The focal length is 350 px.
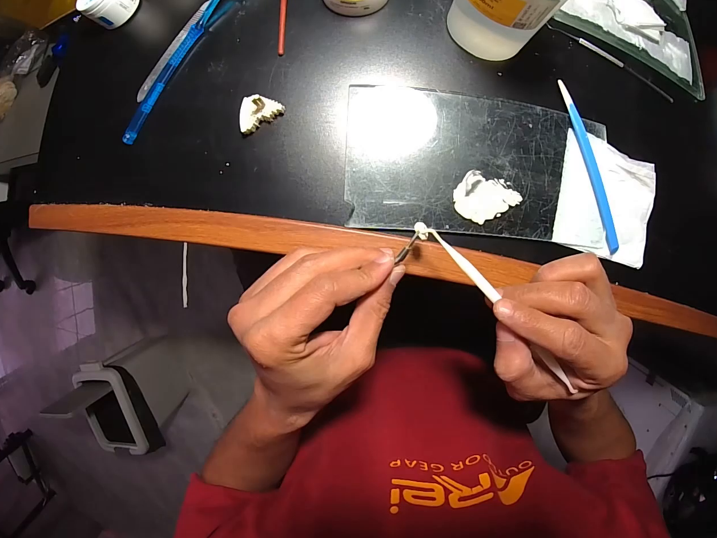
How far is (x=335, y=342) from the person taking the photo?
0.677ft

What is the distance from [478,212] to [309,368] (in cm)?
14.9

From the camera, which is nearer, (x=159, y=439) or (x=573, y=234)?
(x=573, y=234)

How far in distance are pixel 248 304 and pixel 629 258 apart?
0.288 metres

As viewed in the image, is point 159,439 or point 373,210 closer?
point 373,210

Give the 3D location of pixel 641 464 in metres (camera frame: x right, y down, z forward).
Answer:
(0.327, 0.213, 0.254)

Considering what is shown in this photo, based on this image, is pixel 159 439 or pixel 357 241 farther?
pixel 159 439

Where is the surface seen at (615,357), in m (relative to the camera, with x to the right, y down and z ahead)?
(0.147, 0.046, 0.157)

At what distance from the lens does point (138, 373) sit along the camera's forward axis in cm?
101.0

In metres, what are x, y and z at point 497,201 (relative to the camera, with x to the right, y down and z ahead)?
(0.095, -0.048, 0.226)

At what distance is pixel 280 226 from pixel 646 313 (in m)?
0.316

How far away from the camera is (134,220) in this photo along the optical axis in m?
0.237

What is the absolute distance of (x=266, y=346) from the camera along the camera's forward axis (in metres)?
0.173

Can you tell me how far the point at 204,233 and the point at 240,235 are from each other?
29 millimetres

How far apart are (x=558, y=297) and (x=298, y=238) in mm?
169

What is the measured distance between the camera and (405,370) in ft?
1.234

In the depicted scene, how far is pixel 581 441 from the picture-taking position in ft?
0.856

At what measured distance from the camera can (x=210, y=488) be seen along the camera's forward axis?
28.3 centimetres

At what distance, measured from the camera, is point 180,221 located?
0.775 ft

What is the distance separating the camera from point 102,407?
133.3 centimetres

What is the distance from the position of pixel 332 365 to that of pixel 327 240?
3.30 inches
